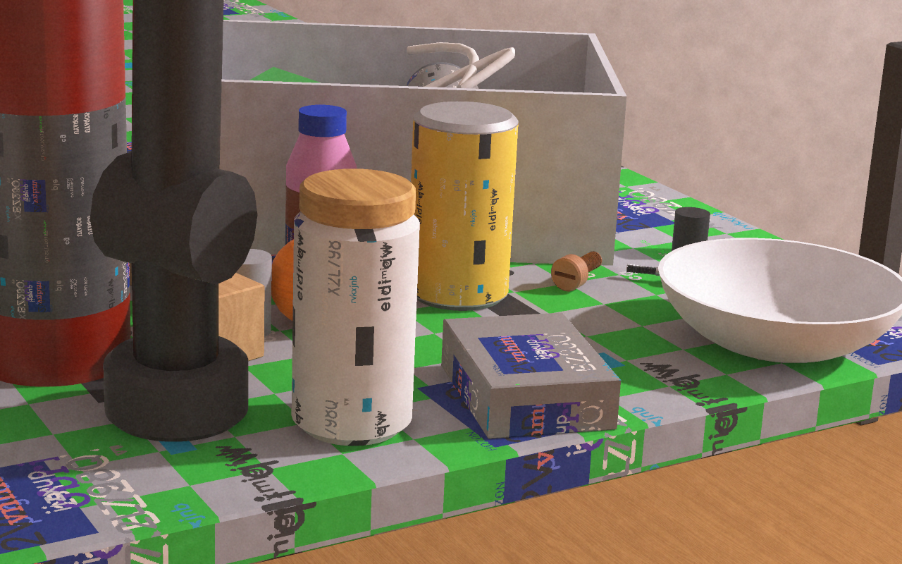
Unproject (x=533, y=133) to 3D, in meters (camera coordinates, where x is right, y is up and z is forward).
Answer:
(0.056, 0.100, 1.153)

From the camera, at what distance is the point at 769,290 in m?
1.113

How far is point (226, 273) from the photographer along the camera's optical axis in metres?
0.885

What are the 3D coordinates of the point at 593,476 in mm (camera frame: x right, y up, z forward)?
(78, -105, 933)

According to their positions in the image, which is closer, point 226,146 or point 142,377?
point 142,377

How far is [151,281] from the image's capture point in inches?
34.62

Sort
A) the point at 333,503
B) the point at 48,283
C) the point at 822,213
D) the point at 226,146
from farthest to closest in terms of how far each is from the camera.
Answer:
the point at 822,213, the point at 226,146, the point at 48,283, the point at 333,503

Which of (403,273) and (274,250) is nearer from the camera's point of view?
(403,273)

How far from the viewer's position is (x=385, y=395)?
2.918 ft

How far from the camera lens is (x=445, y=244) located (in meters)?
1.074

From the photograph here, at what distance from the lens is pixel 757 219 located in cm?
342.1

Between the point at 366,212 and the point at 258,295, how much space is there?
159 mm

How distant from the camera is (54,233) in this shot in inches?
36.39

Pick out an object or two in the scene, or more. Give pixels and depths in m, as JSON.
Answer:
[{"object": "box", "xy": [529, 375], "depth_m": 0.921}, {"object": "jar", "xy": [354, 306], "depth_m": 0.867}]

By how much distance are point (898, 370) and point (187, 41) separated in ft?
1.556

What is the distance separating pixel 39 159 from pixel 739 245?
18.07 inches

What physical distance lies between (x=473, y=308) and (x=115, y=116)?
0.275 metres

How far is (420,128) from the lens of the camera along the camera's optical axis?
1.063 meters
